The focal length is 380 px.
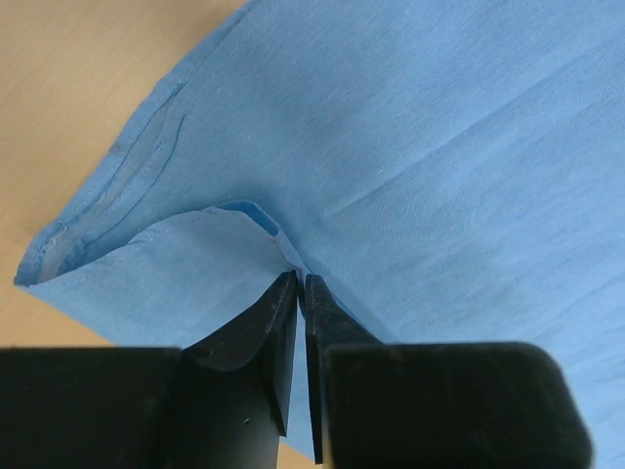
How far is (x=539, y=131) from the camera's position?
144 mm

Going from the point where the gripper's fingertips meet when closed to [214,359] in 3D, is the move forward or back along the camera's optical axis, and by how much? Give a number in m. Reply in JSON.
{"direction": "back", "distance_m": 0.079}

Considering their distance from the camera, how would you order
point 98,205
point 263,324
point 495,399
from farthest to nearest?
1. point 98,205
2. point 263,324
3. point 495,399

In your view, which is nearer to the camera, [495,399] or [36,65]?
[495,399]

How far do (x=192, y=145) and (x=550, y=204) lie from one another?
146 mm

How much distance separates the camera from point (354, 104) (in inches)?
5.29

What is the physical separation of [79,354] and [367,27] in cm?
12.6

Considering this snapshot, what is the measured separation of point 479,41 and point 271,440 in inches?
5.29

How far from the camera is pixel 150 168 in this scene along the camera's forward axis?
141 mm

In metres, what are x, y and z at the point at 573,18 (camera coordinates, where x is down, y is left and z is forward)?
(-0.074, -0.086, 0.126)

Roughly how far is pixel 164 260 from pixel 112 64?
0.074 meters

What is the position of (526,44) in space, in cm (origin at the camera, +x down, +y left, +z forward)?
(-6.7, -7.2, 12.9)

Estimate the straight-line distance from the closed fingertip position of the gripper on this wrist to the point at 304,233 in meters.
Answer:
0.020

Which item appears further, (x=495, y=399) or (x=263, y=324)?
(x=263, y=324)

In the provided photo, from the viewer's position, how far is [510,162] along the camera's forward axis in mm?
149

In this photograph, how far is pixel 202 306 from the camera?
0.172 meters

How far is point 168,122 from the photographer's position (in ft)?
0.437

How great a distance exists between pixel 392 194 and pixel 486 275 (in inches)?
2.42

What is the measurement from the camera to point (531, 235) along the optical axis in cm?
16.5

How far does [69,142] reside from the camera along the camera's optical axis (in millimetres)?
136

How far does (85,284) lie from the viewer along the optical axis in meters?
0.158

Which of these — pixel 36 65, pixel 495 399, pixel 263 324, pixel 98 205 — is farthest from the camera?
pixel 98 205

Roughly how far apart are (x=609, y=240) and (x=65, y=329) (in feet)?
0.823

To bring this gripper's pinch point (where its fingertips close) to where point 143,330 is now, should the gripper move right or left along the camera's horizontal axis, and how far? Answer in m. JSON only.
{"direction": "left", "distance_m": 0.073}

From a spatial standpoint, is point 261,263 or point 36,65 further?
point 261,263

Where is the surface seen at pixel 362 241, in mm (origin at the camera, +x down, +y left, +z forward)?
(1, -20, 160)

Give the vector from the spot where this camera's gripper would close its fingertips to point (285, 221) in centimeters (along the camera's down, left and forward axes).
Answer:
(-2.4, 0.6, 0.4)
